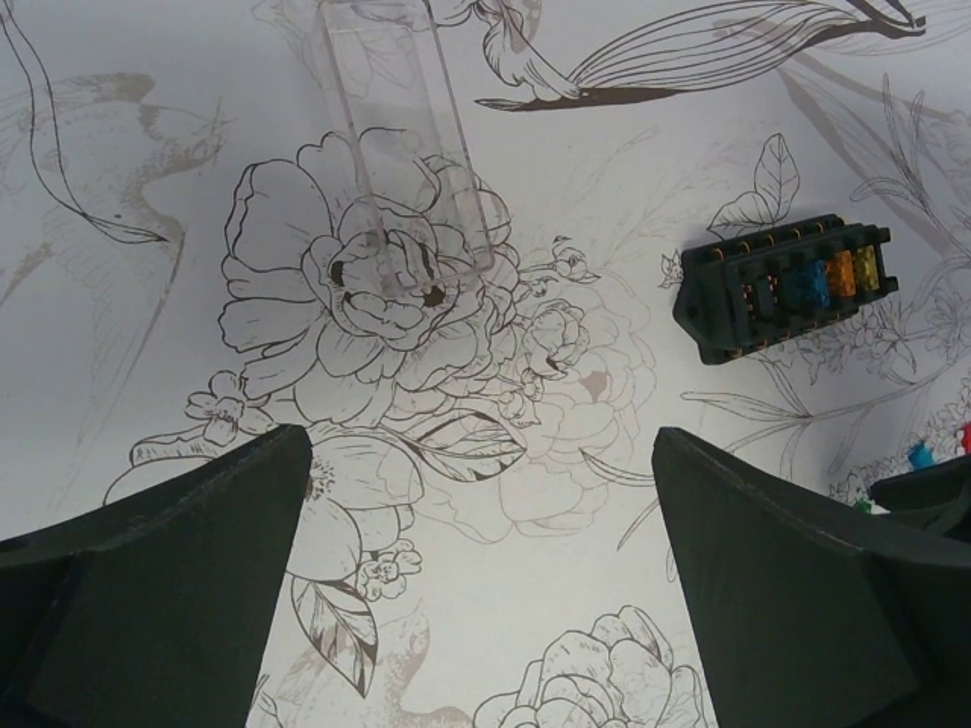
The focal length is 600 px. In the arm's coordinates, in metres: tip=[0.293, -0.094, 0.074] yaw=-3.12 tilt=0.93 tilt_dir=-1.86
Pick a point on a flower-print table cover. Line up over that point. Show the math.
Flower-print table cover: at (483, 575)
Spot straight below the gripper: (394, 414)
Gap right in the image ≈ 0.035 m
Gap up in the image ≈ -0.064 m
Image right, in the arm's axes = (cos(yaw), sin(yaw)) = (cos(-3.12), sin(-3.12)) = (-1.000, -0.022)
Image up, in the arm's axes = (-sin(yaw), cos(yaw)) = (0.022, -1.000)
Move = gap right × image right + gap up × image up = 0.035 × (-1.000, -0.022) + (-0.064) × (0.022, -1.000) = (-0.036, 0.063) m
Target = tip + move = (0.293, -0.094) + (-0.036, 0.063) = (0.257, -0.031) m
Distance to move = √((-0.036)² + 0.063²) = 0.073 m
Lined up to begin with (within 0.02 m)? 0.073 ≥ 0.02, so no
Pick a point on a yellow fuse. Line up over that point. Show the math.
Yellow fuse: at (865, 258)
Spot straight below the gripper: (394, 414)
Gap right in the image ≈ 0.198 m
Gap up in the image ≈ 0.064 m
Image right, in the arm's axes = (cos(yaw), sin(yaw)) = (cos(-3.12), sin(-3.12)) = (-1.000, -0.022)
Image up, in the arm's axes = (-sin(yaw), cos(yaw)) = (0.022, -1.000)
Move = gap right × image right + gap up × image up = 0.198 × (-1.000, -0.022) + 0.064 × (0.022, -1.000) = (-0.197, -0.068) m
Target = tip + move = (0.293, -0.094) + (-0.197, -0.068) = (0.096, -0.162) m
Distance to move = √((-0.197)² + (-0.068)²) = 0.208 m
Lined up to begin with (within 0.02 m)? 0.208 ≥ 0.02, so no
